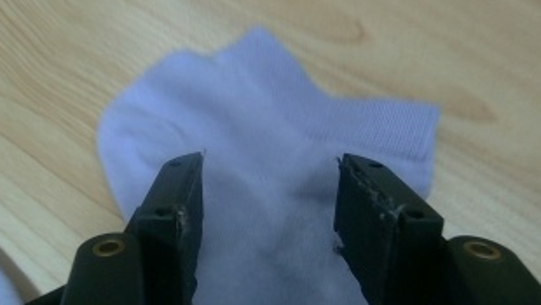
point <529, 84> compared to point <177, 178>, nearer:
point <177, 178>
point <486, 304> observed depth:
56 millimeters
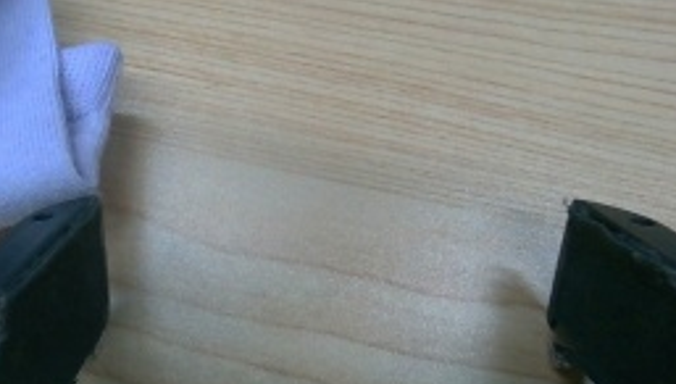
point <624, 253> compared to point <364, 38>, nearer:
point <624, 253>
point <359, 180> observed depth:
116 millimeters
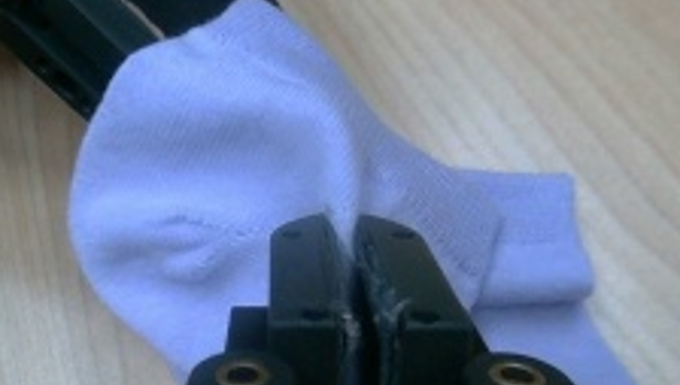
point <104, 216> compared to point <666, 319>, nearer:
point <104, 216>
point <566, 280> observed depth:
119 millimeters
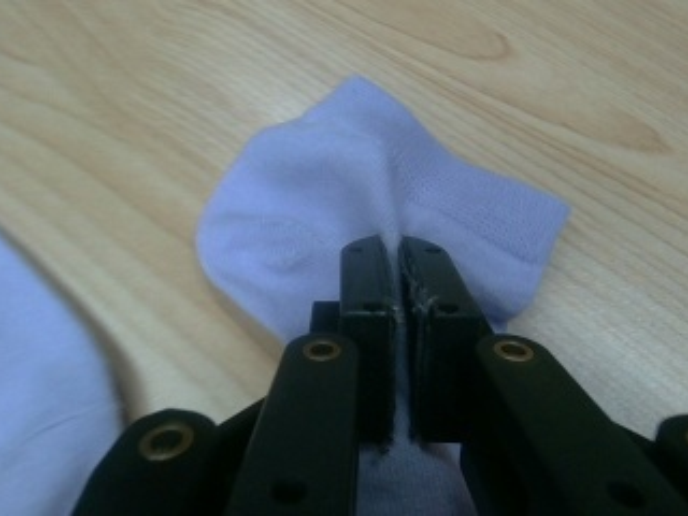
point <252, 345> compared to point <342, 52>, nearer:
point <252, 345>
point <149, 388> observed depth:
110 millimeters
